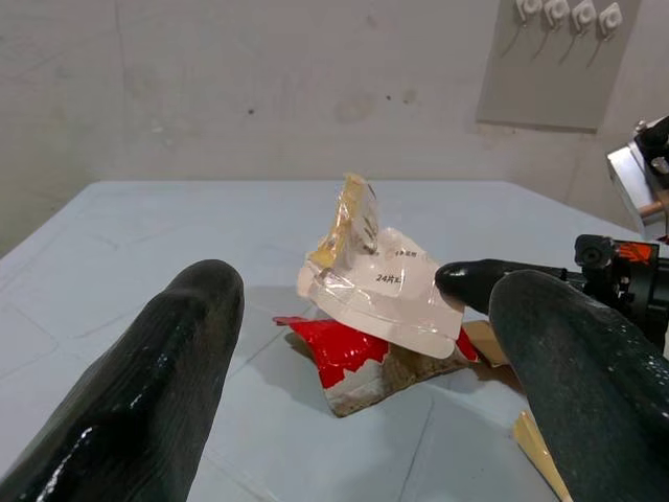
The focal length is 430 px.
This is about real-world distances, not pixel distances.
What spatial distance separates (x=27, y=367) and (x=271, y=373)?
0.491ft

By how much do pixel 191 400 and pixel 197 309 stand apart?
0.60 inches

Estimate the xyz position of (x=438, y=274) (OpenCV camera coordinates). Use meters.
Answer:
(0.065, 0.016, 0.280)

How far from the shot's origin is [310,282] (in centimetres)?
28.9

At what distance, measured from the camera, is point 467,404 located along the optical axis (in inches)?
9.95

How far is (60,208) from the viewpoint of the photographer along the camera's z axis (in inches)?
27.35

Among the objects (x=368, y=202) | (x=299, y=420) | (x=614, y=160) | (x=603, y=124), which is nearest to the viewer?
(x=614, y=160)

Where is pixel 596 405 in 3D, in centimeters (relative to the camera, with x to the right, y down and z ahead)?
(4.0, 2.4, 6.6)

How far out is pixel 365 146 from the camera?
0.835 meters

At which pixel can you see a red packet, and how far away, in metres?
(350, 350), 0.251 metres

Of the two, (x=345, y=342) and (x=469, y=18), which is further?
(x=469, y=18)

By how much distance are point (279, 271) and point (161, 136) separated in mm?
439

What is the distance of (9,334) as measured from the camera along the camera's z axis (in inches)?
11.37

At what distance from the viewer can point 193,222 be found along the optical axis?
523 millimetres

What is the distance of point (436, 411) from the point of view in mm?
245

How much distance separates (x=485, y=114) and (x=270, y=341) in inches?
28.69

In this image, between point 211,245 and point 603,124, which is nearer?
point 211,245

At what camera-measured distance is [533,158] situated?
0.890 metres
